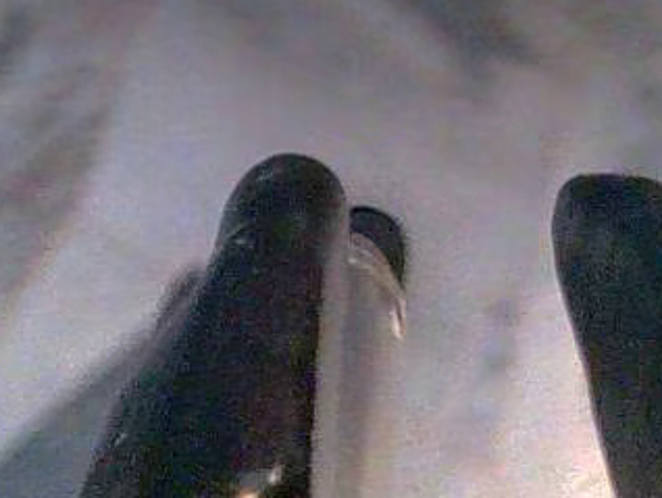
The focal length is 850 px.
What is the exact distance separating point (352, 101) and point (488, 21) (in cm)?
12.1

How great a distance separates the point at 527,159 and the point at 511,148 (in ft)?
0.049

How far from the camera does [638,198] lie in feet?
0.283

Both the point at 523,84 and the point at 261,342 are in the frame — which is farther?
the point at 523,84

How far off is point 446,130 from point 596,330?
22.00 inches

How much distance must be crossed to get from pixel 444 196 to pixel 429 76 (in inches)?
3.66

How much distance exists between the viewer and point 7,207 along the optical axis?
0.642 meters

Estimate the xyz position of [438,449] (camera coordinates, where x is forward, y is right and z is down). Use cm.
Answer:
(64.5, 8.0, 14.7)

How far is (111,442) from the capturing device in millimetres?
63

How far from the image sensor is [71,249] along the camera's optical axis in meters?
0.645

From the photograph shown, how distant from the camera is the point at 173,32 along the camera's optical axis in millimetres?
638

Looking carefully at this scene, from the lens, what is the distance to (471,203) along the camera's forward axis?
64.1cm

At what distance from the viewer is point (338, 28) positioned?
0.636 metres

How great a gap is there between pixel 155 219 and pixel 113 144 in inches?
2.58

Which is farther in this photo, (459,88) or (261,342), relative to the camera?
(459,88)

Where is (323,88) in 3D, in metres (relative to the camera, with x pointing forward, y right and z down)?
(0.638, -0.006, -0.123)

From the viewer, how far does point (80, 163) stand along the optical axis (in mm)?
642

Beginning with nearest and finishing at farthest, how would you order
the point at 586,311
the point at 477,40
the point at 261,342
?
the point at 261,342, the point at 586,311, the point at 477,40

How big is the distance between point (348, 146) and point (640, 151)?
224mm

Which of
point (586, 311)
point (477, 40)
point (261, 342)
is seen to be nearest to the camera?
point (261, 342)

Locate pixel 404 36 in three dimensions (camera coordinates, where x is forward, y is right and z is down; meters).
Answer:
(0.635, 0.057, -0.163)

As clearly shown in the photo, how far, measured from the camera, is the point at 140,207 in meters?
0.645

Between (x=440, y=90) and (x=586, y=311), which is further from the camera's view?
(x=440, y=90)
